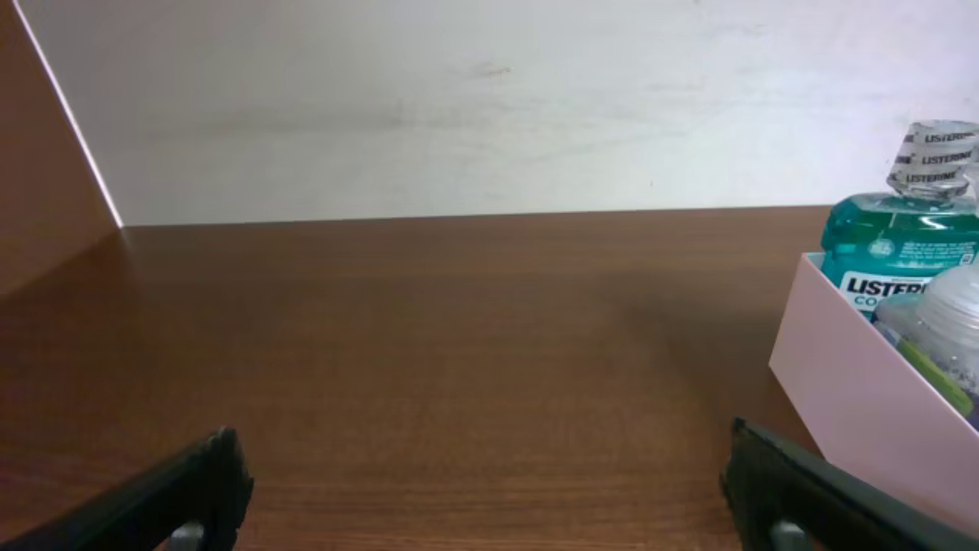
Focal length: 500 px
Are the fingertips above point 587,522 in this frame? Yes.
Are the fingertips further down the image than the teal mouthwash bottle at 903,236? Yes.
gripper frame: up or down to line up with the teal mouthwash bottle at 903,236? Down.
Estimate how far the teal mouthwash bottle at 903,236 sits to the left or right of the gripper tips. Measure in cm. Right 22.1cm.
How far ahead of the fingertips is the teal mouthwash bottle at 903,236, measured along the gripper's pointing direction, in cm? 17.5cm.
